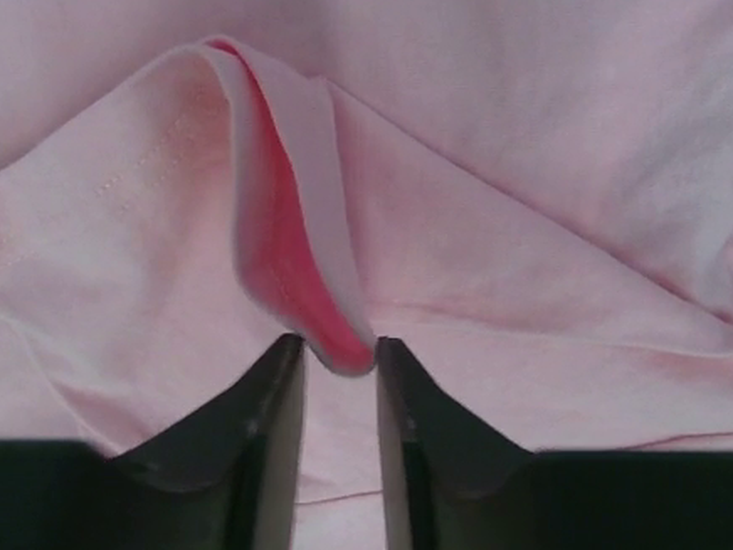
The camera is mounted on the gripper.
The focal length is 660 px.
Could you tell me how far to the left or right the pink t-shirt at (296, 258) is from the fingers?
left 9 millimeters
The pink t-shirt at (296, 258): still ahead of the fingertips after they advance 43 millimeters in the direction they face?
no
